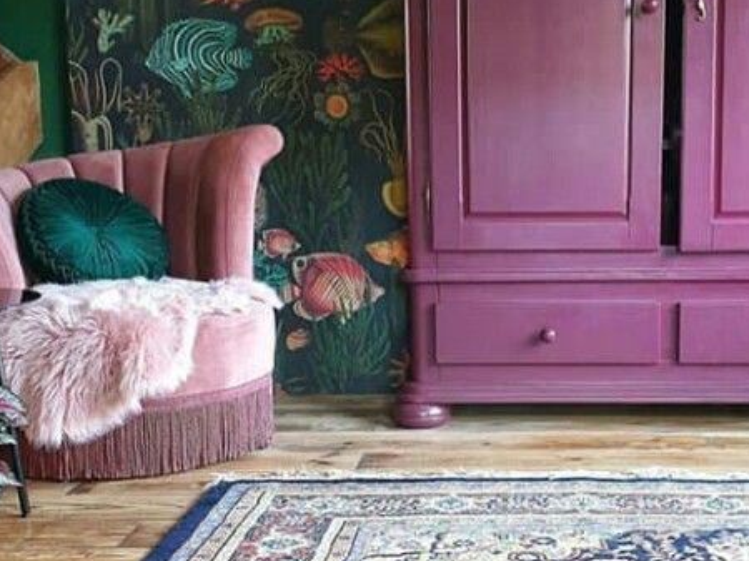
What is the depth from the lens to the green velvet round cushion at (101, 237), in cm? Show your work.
Edge pixels: (15, 230), (165, 231)
Real size parallel to the image plane ~ 37.7 cm
Size in the image = sqrt((165 - 15)**2 + (231 - 230)**2) = 150 px
Focal length ~ 1010 px
Depth = focal length * real size / size in the image = 1010 * 37.7 / 150 = 253.8 cm
